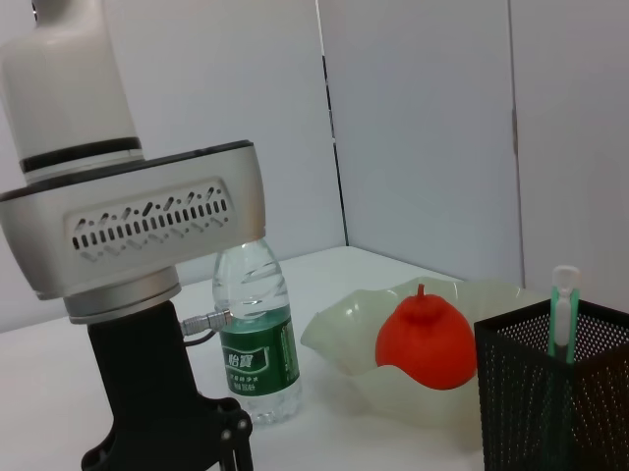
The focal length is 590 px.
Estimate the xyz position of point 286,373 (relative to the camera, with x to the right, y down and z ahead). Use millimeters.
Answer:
(-28, 109, 476)

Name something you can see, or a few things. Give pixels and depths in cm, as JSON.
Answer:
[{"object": "pale-green fruit plate", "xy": [344, 328], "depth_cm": 56.0}, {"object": "orange", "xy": [422, 338], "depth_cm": 48.6}, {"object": "bottle", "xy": [257, 334], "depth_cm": 45.9}]

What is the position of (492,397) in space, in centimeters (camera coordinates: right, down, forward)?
(9.8, 9.3, 34.4)

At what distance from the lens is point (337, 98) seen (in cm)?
94.5

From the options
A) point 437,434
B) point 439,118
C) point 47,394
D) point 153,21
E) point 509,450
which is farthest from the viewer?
point 153,21

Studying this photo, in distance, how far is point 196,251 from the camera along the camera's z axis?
0.279 meters

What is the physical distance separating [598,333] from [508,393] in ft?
0.231

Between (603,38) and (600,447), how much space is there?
36.1 centimetres

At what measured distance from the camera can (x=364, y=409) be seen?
0.483 m

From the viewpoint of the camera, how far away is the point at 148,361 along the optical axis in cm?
28.9

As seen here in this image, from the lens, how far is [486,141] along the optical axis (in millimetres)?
667

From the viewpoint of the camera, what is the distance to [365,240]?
3.194ft

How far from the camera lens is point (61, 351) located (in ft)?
2.303

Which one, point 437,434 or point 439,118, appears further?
point 439,118

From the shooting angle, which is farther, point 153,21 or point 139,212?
point 153,21

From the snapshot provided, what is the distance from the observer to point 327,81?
3.155 feet

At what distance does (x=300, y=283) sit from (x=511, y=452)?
52.7 cm

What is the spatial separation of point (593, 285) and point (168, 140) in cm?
59.7
